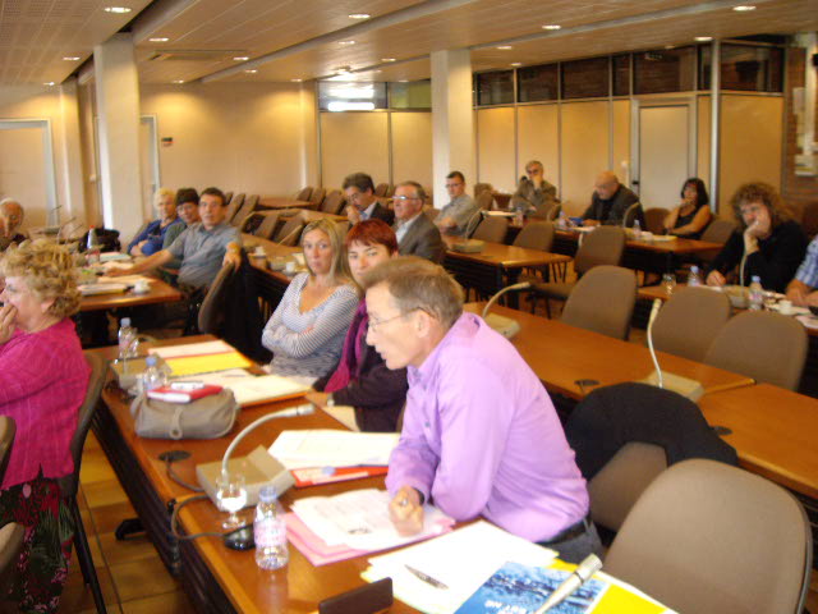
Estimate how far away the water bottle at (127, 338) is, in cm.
352.4
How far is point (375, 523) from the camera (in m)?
1.93
